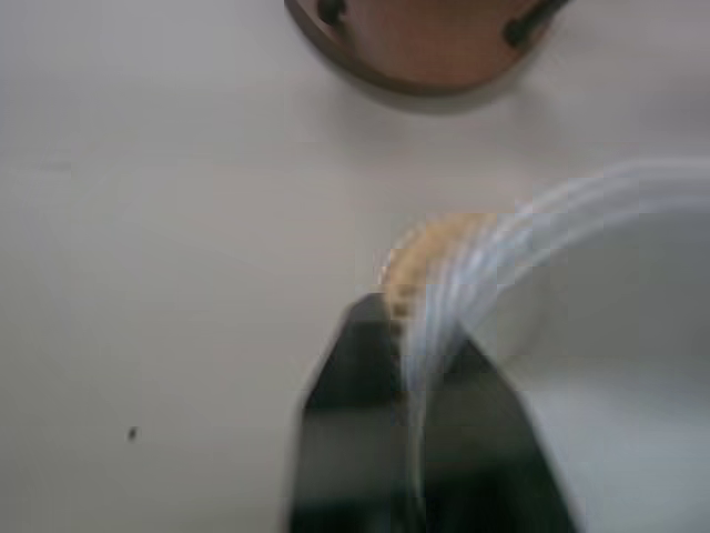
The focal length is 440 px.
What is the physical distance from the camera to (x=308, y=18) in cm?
15.6

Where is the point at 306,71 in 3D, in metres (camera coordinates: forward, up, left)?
(0.165, 0.073, 0.016)

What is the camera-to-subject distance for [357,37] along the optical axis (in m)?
0.16

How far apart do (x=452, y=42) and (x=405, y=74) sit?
0.02 m

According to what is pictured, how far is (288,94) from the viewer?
16.3cm

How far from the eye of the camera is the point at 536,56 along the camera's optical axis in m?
0.18

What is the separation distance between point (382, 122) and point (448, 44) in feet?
0.13

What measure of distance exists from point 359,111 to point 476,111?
49 mm

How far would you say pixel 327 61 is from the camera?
16.7cm

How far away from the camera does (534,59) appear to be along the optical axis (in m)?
0.18

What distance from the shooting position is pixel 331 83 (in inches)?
6.57

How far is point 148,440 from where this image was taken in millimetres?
149

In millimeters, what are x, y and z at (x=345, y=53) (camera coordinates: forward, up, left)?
(160, 78, 1)

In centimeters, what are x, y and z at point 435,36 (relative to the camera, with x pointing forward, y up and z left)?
(16.7, 8.8, -3.3)

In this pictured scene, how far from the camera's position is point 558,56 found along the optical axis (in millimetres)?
184
